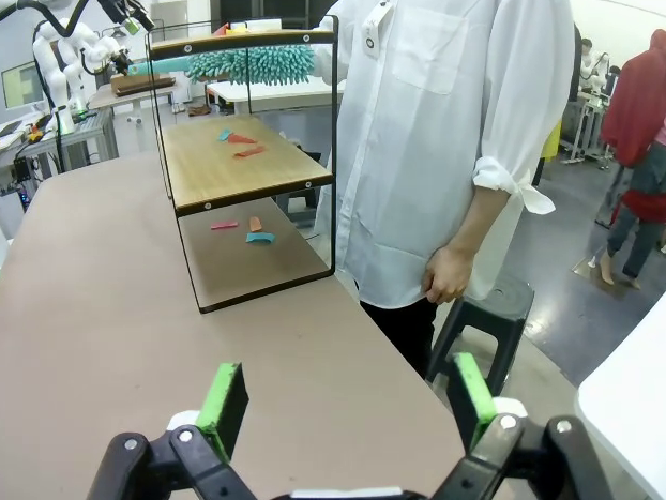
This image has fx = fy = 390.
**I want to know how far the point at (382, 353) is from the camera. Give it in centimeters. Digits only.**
46

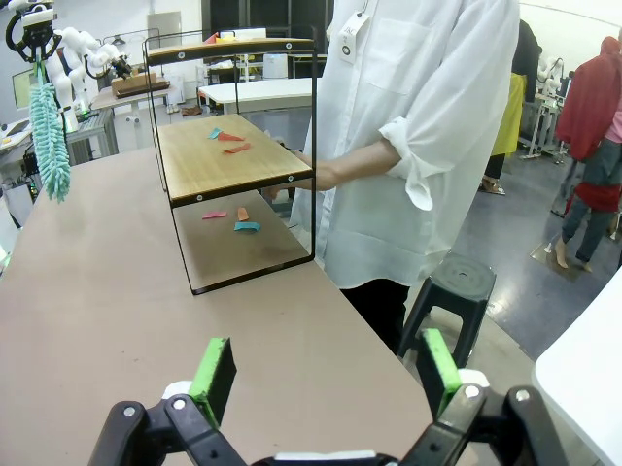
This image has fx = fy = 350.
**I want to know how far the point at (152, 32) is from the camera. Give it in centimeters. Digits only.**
420

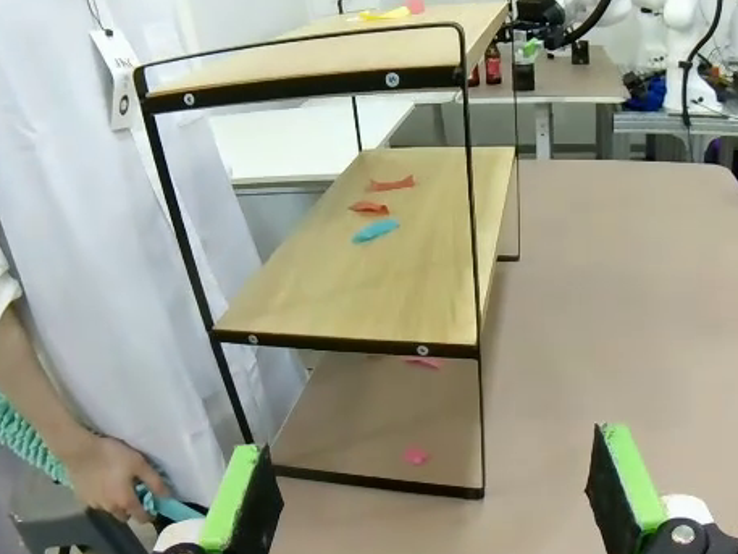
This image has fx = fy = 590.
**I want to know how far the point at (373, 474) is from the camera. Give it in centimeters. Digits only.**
49

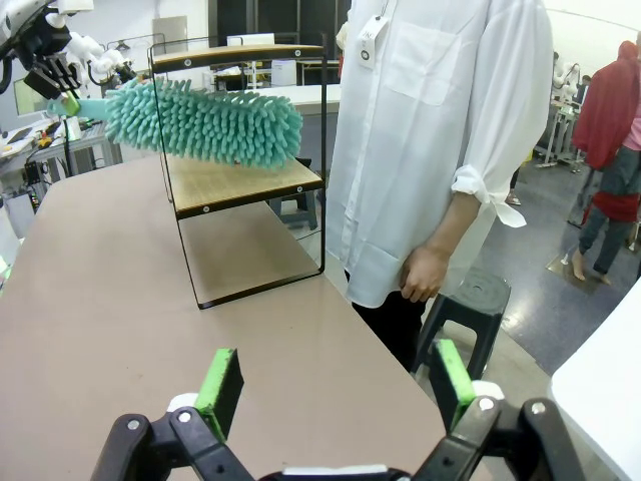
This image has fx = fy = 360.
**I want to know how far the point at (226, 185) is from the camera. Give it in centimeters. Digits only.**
48

